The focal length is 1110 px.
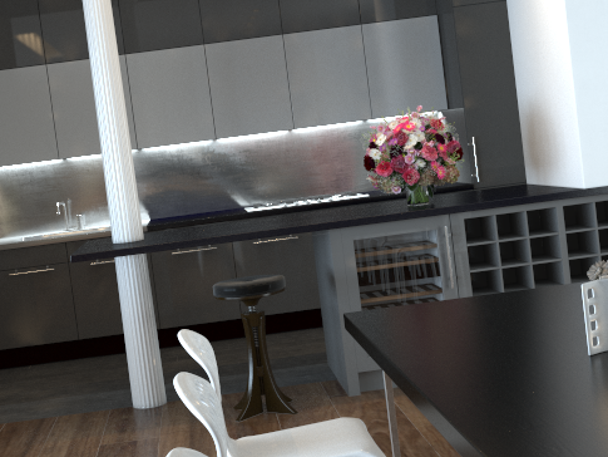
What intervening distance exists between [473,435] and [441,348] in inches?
36.5

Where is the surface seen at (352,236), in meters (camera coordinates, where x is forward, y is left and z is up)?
(5.89, -0.25, -0.04)

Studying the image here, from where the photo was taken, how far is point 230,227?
20.6ft

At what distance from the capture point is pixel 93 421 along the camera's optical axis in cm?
602

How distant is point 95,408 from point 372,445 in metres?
3.32

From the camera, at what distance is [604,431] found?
7.39 feet

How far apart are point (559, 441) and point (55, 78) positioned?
665 centimetres

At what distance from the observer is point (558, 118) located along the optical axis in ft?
20.4

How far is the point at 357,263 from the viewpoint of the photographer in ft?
19.4

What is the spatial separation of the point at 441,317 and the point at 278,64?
4929mm

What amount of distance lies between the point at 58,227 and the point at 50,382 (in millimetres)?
1767

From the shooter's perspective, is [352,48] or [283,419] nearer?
[283,419]

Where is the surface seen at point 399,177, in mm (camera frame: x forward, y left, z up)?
(6381, -537, 289)

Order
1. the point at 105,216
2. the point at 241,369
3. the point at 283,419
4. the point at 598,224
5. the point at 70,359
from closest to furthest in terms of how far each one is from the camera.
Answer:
the point at 283,419, the point at 598,224, the point at 241,369, the point at 70,359, the point at 105,216

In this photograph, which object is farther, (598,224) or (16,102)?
(16,102)

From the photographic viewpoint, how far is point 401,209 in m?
6.11

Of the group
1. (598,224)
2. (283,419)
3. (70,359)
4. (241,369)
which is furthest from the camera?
(70,359)

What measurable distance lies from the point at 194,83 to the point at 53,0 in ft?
4.03

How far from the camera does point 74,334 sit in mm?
7972

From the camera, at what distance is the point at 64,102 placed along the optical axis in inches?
325

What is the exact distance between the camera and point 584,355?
2942mm

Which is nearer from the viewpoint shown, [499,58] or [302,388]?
[302,388]

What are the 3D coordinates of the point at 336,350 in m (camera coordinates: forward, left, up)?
(6.27, -0.18, -0.68)
